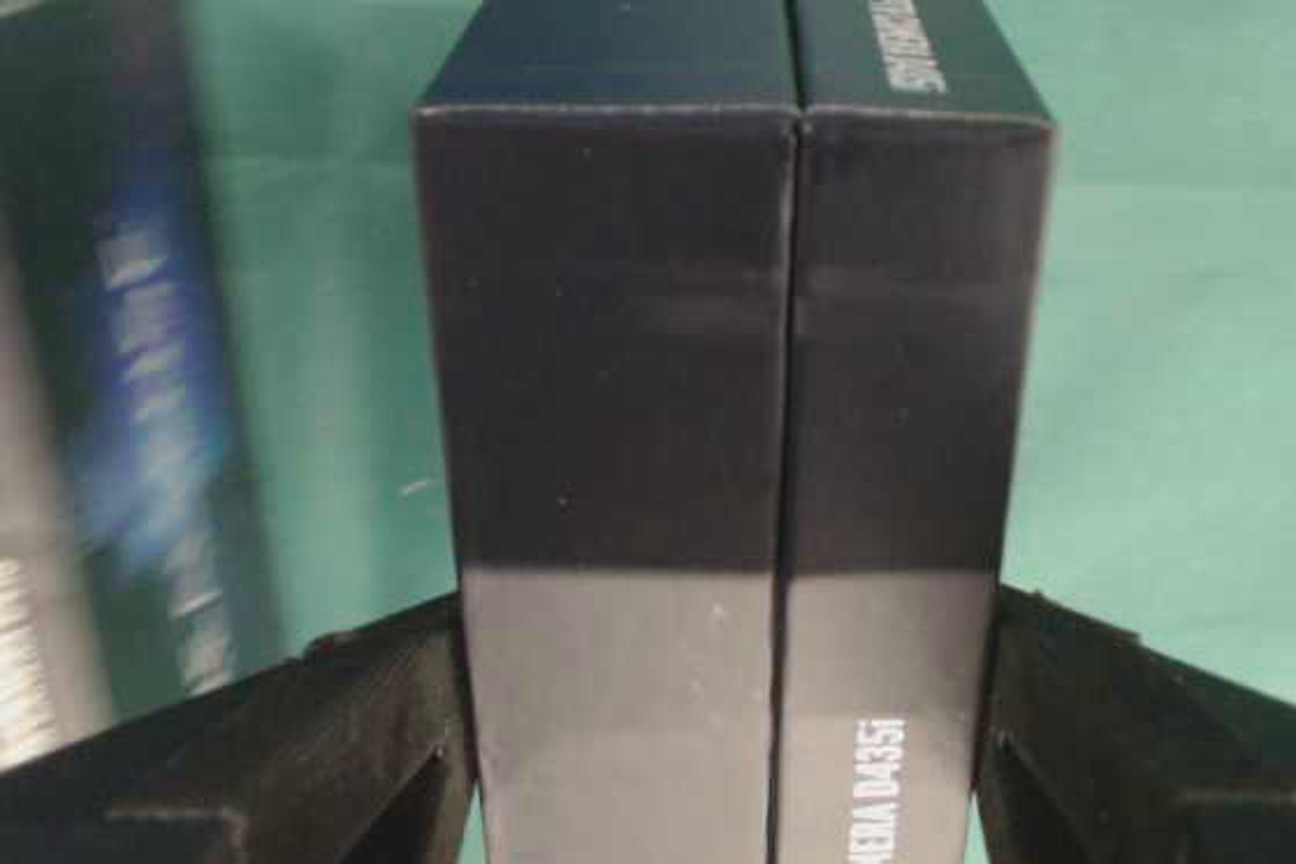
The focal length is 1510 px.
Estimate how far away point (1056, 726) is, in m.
0.118
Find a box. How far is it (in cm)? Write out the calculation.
Position in the image: (731, 464)
Edge pixels: (455, 535), (1002, 535)
Size in pixels = 1002 - 455 = 547 px
Real size ≈ 4.7 cm
Distance = focal length × real size / size in pixels = 1510 × 4.7 / 547 = 13.0 cm
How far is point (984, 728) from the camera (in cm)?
14.1
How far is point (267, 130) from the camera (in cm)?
25.2
